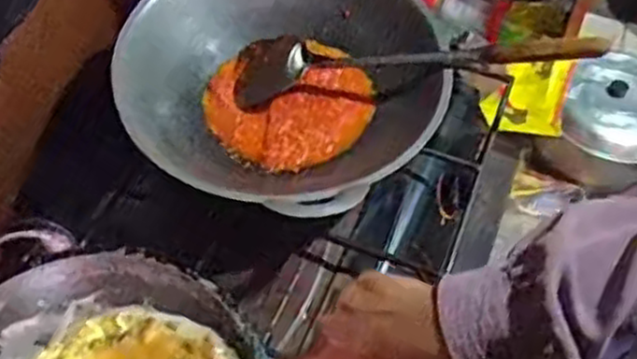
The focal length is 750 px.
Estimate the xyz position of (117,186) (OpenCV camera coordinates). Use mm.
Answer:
(-277, 9, 1022)

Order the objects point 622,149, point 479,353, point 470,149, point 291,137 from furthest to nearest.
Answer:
1. point 622,149
2. point 470,149
3. point 291,137
4. point 479,353

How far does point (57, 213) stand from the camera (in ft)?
3.238

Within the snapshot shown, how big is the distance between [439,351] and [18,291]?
422mm

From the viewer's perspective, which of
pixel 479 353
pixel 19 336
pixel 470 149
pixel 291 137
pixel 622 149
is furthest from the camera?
pixel 622 149

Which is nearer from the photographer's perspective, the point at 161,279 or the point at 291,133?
the point at 161,279

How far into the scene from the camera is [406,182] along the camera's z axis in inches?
33.78

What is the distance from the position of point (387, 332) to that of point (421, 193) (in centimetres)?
41.7

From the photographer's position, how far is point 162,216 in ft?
3.431

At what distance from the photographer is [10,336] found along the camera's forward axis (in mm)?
688

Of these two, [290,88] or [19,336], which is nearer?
[19,336]

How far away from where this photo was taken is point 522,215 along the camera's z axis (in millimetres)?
1680

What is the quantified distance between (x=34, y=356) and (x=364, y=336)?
1.213 ft

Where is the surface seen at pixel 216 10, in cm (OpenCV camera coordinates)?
(-12.1, -20.0, 87.6)

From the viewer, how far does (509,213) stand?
1.683 meters

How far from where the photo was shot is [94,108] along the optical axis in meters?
0.994

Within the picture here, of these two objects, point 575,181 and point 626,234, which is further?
point 575,181

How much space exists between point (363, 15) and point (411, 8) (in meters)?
0.058

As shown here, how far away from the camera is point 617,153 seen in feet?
5.217

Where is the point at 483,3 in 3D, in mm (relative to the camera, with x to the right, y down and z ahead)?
(256, -274, 1166)

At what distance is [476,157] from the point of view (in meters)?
1.023

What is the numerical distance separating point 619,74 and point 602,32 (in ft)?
1.296

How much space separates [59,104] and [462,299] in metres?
0.683
